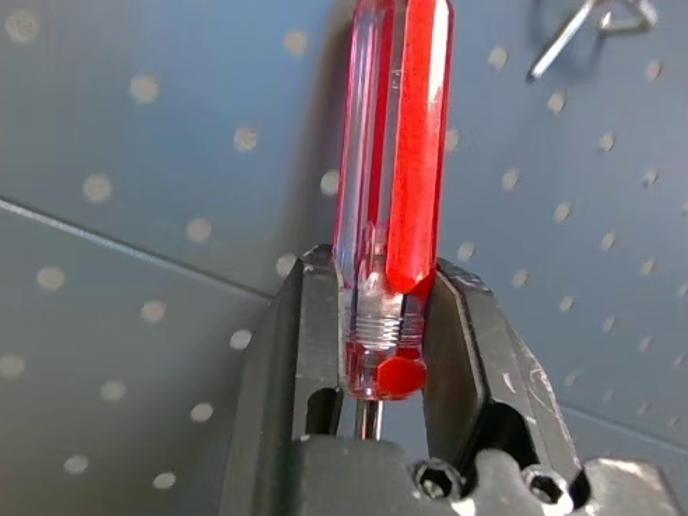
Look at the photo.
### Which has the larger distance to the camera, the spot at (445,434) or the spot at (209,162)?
The spot at (209,162)

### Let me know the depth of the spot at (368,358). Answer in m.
0.116 metres

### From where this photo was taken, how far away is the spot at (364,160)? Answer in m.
0.116 metres

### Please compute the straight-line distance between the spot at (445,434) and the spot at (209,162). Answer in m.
0.081 metres

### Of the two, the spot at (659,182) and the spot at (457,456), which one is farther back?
The spot at (659,182)

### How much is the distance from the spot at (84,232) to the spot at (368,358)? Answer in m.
0.070 metres

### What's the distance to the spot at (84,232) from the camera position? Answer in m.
0.125 metres

